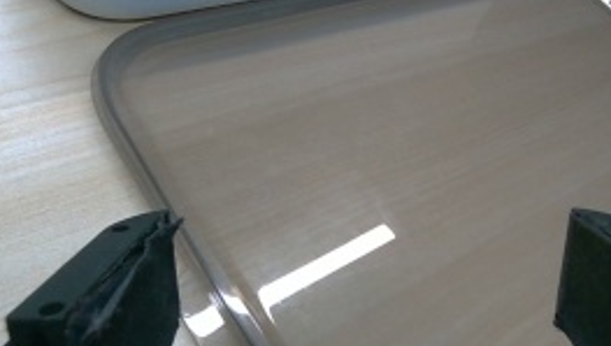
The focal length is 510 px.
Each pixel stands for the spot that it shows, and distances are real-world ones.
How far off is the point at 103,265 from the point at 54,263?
0.256 ft

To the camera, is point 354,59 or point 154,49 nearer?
point 154,49

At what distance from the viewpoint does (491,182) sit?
0.657 feet

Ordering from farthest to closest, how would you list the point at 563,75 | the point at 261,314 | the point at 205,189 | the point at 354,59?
the point at 563,75, the point at 354,59, the point at 205,189, the point at 261,314

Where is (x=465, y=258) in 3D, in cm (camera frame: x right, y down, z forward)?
(5.7, 3.0, 17.4)

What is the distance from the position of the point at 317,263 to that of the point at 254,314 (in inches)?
1.05

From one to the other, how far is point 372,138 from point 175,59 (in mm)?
82

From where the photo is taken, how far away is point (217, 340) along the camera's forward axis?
138 millimetres

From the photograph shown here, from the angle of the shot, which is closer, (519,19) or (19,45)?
(19,45)

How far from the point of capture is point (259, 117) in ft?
0.628

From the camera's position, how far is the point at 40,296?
68mm

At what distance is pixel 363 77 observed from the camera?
220 mm

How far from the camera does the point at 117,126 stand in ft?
0.567

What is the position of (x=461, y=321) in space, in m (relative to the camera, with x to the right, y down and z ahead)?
(0.051, 0.048, 0.159)

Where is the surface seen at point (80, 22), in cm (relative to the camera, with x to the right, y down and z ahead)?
(-8.6, -5.8, 20.0)

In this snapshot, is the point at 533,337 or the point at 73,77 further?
the point at 73,77

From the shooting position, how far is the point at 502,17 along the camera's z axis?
279 mm

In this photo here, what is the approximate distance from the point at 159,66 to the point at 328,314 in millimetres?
112

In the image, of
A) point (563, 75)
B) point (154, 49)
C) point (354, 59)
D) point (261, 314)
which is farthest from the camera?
point (563, 75)

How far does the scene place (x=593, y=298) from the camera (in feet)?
0.269

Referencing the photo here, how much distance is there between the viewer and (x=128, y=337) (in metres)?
0.076

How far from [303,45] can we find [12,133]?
0.117 metres
